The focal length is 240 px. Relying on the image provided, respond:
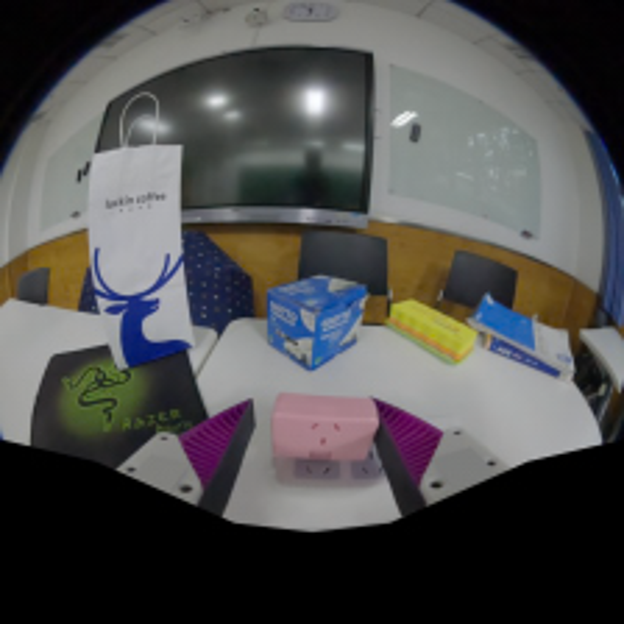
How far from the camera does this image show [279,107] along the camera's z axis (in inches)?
35.31

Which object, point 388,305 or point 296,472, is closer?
point 296,472

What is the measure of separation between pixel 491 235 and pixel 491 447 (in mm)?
1701

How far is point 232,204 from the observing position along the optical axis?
113.5 centimetres

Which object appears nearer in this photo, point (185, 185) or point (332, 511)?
point (332, 511)

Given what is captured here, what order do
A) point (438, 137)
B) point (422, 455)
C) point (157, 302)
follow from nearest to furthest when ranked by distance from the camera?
point (422, 455), point (157, 302), point (438, 137)

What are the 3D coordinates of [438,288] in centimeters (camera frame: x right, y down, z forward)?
(84.4, -15.1, 147.1)

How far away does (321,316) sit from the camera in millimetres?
284

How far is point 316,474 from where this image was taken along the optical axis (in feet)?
0.490

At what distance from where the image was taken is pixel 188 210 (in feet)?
3.691

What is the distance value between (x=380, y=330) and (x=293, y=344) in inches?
7.26

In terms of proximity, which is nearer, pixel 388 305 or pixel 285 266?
pixel 388 305

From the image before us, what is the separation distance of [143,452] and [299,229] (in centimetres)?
133.1

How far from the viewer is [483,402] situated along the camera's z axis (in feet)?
0.825

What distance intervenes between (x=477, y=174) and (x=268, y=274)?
1.541 meters

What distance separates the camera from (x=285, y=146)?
100.6 cm

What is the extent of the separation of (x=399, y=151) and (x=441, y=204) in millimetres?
415

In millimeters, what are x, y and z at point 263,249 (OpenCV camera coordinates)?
(-280, -352, 1347)

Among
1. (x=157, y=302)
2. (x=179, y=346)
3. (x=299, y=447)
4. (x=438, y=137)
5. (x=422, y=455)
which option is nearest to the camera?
(x=422, y=455)

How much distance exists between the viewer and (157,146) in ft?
0.644

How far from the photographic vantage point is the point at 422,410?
0.816ft

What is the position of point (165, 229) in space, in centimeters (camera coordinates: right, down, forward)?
(-18.2, -10.0, 25.0)

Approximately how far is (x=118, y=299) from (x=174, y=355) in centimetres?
11.8
